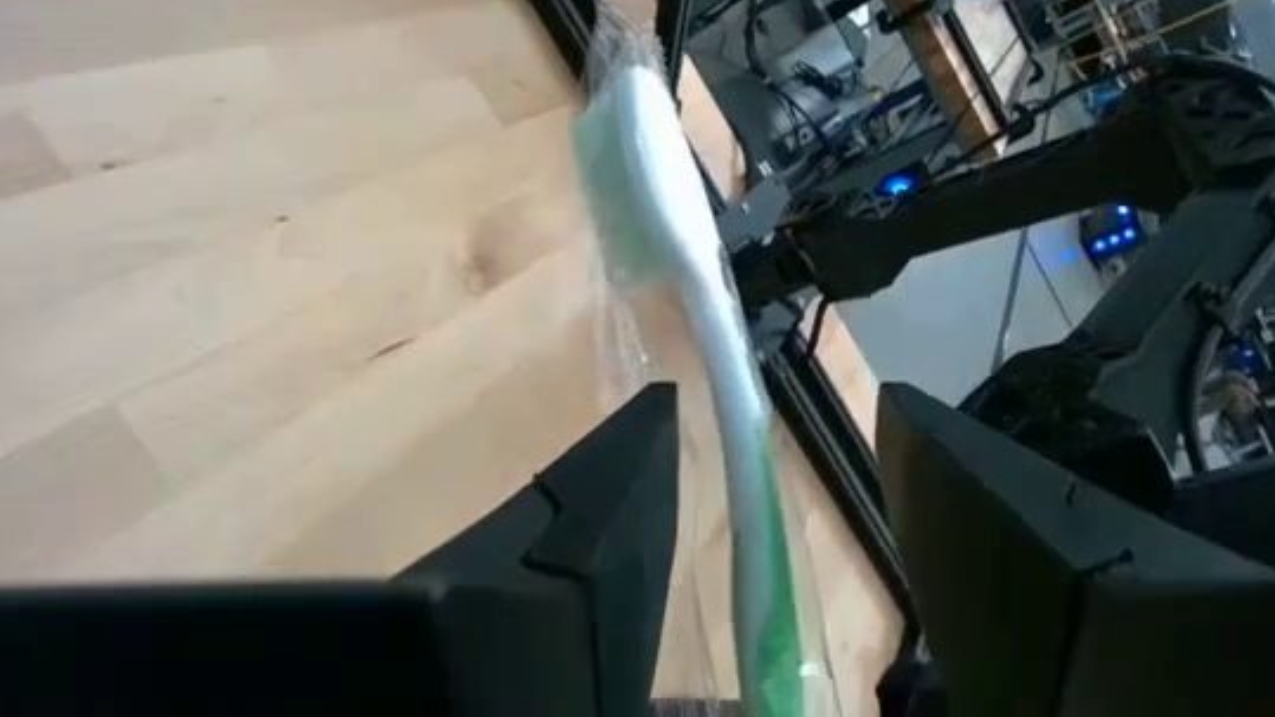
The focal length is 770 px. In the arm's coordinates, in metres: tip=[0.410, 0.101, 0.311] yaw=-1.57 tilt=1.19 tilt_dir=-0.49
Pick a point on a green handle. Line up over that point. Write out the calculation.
Green handle: pixel (762, 552)
Spot straight below the gripper: (89, 657)
Error right in the picture ≈ 0.005 m
Error up in the picture ≈ -0.016 m, after correcting for the viewing angle (in raw pixels, the point is above the landing spot)
Picture right, in the arm's axes = (cos(yaw), sin(yaw)) = (cos(-1.57), sin(-1.57)) = (0.001, -1.000)
Picture up, in the arm's axes = (-sin(yaw), cos(yaw)) = (1.000, 0.001)
Move = error right · picture right + error up · picture up = 0.005 · (0.001, -1.000) + (-0.016) · (1.000, 0.001) = (-0.016, -0.005) m
Goal = tip + move = (0.410, 0.101) + (-0.016, -0.005) = (0.394, 0.096) m
Distance to move = √((-0.016)² + (-0.005)²) = 0.017 m
Lined up to begin with (within 0.02 m)? 0.017 < 0.02, so yes
